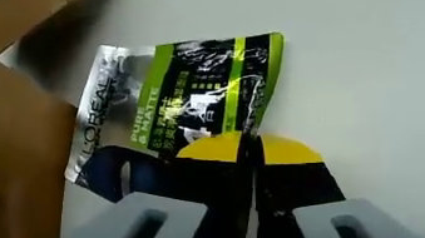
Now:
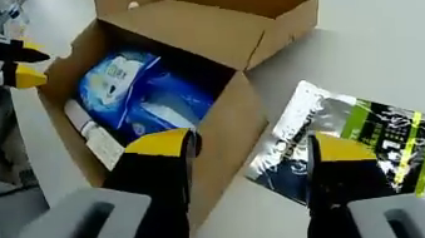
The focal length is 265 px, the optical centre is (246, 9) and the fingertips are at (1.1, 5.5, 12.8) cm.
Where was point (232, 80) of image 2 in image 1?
out of view
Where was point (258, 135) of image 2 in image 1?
[72, 127]
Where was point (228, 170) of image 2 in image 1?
[51, 179]
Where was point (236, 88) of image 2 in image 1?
out of view
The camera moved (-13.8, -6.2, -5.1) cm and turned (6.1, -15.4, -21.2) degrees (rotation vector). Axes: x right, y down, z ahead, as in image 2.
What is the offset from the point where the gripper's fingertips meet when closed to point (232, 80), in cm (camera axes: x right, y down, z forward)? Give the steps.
Match in image 1: out of view, so can't triangulate
Depth ≈ 19.7 cm
Right of the camera ≈ -1.1 cm
Down from the camera ≈ 5.5 cm
Offset = (right, down, depth) - fingertips = (-1.1, 5.5, 19.7) - (1.1, 5.5, 12.8) = (-2.2, 0.0, 6.9) cm
Between the fingers? no
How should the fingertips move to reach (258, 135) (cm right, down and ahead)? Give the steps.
Match in image 1: (72, 127)
Lens distortion: too large to triangulate
Depth ≈ 24.4 cm
Right of the camera ≈ 1.2 cm
Down from the camera ≈ 12.7 cm
Offset = (right, down, depth) - fingertips = (1.2, 12.7, 24.4) - (1.1, 5.5, 12.8) = (0.1, 7.2, 11.6) cm
Between the fingers? no
